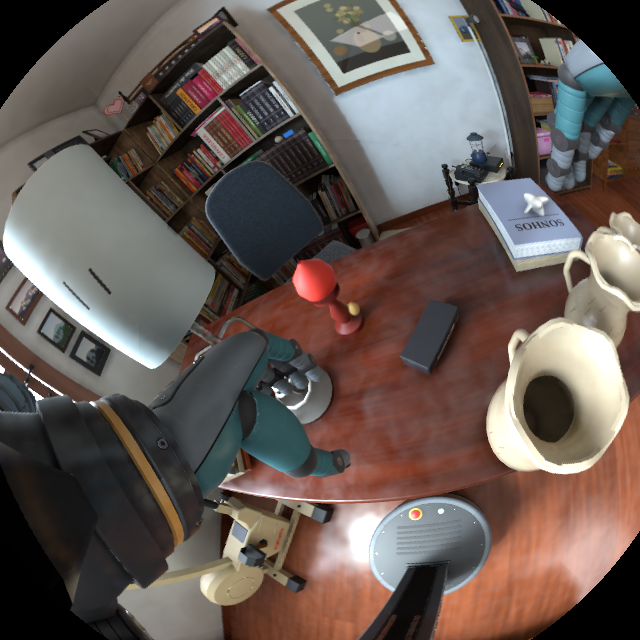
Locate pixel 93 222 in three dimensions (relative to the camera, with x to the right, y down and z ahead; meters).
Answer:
(-0.165, -0.071, 0.099)

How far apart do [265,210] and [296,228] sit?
0.594ft

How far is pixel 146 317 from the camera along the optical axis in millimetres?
147

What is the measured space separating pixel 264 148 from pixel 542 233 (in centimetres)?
167.4

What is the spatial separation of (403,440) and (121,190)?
0.42 metres

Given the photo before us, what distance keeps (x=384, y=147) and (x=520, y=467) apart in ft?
5.89

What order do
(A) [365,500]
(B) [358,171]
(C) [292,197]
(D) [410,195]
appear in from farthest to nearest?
(D) [410,195] → (B) [358,171] → (C) [292,197] → (A) [365,500]

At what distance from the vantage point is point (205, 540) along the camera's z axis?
2.700 ft

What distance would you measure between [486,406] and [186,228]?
1.63 meters

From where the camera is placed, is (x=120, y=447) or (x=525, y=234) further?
(x=525, y=234)

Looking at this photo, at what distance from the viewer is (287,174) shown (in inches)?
47.21

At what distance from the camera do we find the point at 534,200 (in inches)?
9.32

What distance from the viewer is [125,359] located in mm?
919

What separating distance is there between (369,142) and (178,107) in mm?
1275

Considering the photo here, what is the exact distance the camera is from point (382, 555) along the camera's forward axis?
19.19 inches

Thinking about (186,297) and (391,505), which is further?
(391,505)

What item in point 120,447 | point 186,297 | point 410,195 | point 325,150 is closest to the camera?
point 120,447

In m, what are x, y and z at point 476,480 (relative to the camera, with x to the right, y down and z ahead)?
(0.193, 0.198, 0.189)

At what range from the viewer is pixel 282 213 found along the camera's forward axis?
39.89 inches

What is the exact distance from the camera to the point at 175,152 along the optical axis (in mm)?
1138

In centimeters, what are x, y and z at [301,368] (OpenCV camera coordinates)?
(-1.6, 4.1, 19.2)

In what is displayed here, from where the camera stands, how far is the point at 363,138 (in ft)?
4.04

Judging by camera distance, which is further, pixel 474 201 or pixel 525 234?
pixel 474 201
